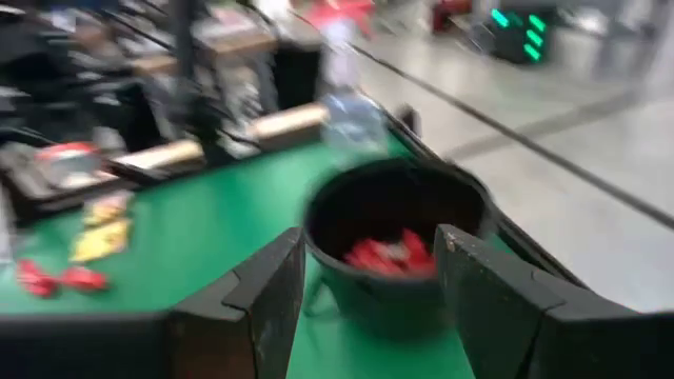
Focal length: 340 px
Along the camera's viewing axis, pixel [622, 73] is 263.9 cm out.
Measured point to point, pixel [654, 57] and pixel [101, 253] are 389.5 cm apart.
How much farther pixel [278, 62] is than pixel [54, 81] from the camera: 197.1 cm.
